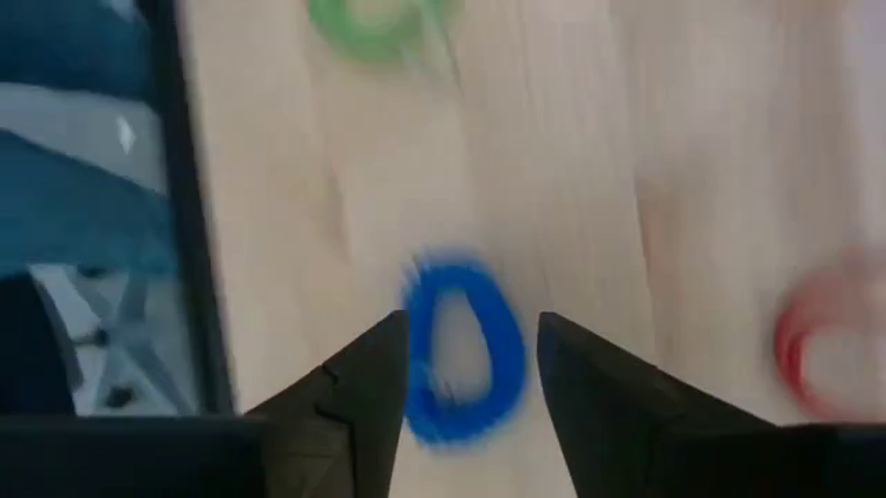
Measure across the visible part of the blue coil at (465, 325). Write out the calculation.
Actual size ≈ 5.4 cm
Endpoints: (465, 259), (465, 440)
Apparent size = 440 - 259 = 181 px
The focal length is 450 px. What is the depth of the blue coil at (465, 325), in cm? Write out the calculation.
Depth = focal length × actual size / apparent size = 450 × 5.4 / 181 = 13.4 cm
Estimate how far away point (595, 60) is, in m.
0.13
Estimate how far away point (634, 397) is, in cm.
6.5
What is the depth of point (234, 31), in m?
0.16
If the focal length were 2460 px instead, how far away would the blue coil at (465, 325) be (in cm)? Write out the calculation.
Depth = focal length × actual size / apparent size = 2460 × 5.4 / 181 = 73.4 cm
